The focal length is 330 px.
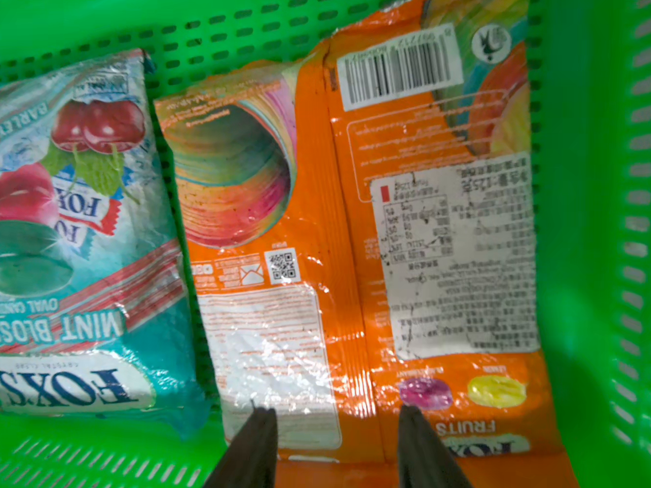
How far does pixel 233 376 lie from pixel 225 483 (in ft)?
0.218

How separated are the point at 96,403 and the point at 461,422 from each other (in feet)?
0.510

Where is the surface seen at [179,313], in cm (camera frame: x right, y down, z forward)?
(-6.2, 2.8, 14.4)

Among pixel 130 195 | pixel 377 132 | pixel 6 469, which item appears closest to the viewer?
pixel 377 132

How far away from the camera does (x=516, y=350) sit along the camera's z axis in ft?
0.349

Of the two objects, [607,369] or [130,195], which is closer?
[607,369]

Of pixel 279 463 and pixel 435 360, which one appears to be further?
pixel 279 463

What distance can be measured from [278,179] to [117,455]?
15.5cm

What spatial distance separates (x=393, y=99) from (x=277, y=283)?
70 millimetres

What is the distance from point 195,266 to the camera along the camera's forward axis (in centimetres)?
12.8

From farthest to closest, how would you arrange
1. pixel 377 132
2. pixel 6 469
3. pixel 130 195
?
1. pixel 6 469
2. pixel 130 195
3. pixel 377 132

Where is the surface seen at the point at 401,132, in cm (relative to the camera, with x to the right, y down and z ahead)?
(2.4, -3.3, 10.1)

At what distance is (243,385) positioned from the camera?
0.131 metres

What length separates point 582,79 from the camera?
0.338 feet

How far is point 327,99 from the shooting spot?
10.4 cm

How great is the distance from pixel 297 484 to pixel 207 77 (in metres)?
0.154

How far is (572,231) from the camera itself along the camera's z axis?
0.111 meters

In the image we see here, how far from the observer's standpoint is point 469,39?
0.311 ft

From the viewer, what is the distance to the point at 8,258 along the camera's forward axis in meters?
0.141

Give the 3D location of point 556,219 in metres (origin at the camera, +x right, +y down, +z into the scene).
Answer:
(0.082, -0.008, 0.113)

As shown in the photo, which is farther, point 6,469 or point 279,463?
point 6,469

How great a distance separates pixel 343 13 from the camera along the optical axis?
0.401 feet

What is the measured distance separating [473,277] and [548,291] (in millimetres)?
36
